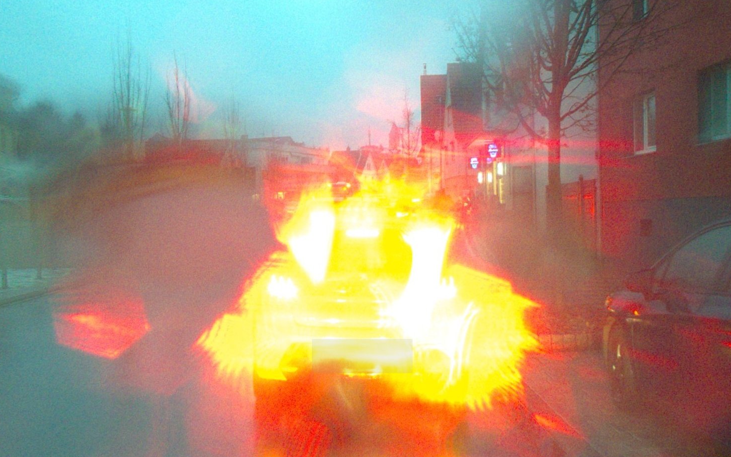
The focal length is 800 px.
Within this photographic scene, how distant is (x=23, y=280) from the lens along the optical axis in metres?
15.6

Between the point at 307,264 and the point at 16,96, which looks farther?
the point at 16,96

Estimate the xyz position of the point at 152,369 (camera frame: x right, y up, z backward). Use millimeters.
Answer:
(-2023, -1274, -7645)

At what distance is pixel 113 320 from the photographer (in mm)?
10533

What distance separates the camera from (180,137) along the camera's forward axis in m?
30.8

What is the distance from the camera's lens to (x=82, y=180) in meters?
74.3

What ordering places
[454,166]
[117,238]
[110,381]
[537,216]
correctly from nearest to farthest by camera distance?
1. [110,381]
2. [117,238]
3. [537,216]
4. [454,166]

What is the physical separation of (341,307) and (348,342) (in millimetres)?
242

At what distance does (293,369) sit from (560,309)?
4822 mm

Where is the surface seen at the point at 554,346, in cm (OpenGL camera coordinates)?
(198, -118, -849)

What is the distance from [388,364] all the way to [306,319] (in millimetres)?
688

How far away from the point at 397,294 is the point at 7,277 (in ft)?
34.5

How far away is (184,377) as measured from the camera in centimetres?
730

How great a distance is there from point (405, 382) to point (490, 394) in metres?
1.22

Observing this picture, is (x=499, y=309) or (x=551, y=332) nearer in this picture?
(x=551, y=332)

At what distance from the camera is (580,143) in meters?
24.1

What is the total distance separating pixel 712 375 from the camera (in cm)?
446

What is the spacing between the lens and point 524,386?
7.04 metres

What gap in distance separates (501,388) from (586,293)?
647 centimetres

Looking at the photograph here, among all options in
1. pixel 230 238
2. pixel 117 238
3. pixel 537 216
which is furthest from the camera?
pixel 230 238

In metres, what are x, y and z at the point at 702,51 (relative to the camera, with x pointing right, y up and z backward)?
(5.62, 2.81, -13.38)

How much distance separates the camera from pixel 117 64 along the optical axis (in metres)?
24.5

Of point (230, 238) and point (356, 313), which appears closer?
point (356, 313)
